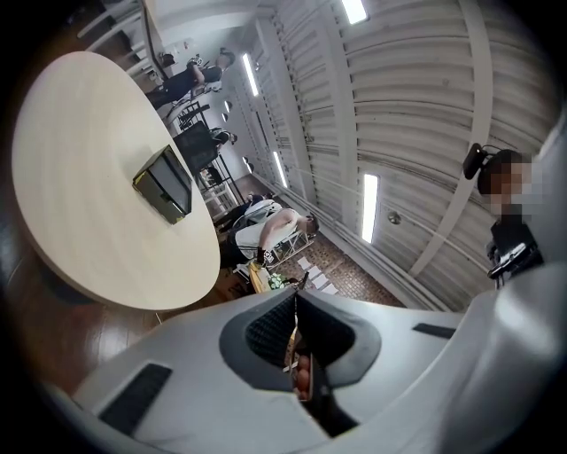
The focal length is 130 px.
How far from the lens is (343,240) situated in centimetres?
313.8

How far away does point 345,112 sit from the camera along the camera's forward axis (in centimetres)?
149.9

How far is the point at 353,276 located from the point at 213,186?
3.539m

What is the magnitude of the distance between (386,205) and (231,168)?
492.5 centimetres

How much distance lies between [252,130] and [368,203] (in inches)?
184.86

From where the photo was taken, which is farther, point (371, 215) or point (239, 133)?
point (239, 133)

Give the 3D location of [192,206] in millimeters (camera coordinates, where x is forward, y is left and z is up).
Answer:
(591, 523, 80)

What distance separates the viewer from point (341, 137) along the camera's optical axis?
1748 mm

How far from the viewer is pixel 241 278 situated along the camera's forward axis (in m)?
2.475

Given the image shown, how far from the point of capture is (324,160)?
9.169 ft

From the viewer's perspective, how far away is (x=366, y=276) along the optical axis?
2456 millimetres

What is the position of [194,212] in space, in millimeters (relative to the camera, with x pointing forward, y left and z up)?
(580, 500, 47)

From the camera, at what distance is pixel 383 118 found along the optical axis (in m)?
1.265

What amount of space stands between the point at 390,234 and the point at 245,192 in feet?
14.547

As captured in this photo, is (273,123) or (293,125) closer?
(293,125)

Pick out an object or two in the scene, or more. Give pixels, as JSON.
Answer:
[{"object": "container", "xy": [165, 183]}, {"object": "table", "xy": [79, 204]}]

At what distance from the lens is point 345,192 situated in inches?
94.19

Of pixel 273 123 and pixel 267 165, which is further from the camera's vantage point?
pixel 267 165
